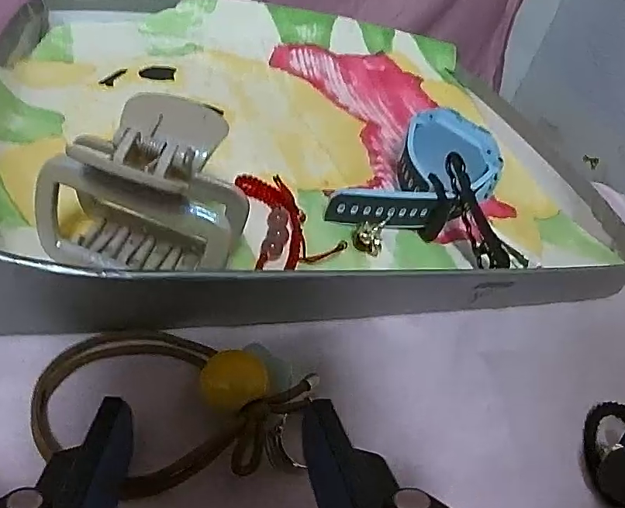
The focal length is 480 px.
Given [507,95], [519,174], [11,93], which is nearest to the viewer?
[11,93]

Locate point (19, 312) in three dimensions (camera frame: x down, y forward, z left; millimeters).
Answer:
(15, 110, 78)

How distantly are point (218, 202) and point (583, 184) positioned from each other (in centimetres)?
27.6

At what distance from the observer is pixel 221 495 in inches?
4.35

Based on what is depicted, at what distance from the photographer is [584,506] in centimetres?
14.8

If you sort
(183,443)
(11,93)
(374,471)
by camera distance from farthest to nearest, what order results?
(11,93)
(183,443)
(374,471)

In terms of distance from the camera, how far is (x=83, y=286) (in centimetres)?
10.9

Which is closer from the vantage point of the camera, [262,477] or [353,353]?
[262,477]

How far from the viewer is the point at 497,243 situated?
0.683ft

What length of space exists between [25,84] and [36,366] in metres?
0.16

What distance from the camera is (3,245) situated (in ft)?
0.41

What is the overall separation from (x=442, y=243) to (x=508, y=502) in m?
0.12

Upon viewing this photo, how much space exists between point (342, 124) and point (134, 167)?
183mm

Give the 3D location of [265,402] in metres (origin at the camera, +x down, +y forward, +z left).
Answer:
(0.038, 0.117, 0.011)

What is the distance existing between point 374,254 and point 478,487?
0.328ft

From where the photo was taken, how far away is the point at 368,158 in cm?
26.0

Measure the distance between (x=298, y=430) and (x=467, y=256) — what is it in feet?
0.43

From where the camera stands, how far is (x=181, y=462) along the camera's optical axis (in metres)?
0.11

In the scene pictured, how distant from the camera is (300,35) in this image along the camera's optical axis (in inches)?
12.84

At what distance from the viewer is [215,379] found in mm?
114

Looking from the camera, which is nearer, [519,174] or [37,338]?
[37,338]

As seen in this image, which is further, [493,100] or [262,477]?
[493,100]

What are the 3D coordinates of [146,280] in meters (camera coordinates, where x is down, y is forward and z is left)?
(0.006, 0.112, 0.041)
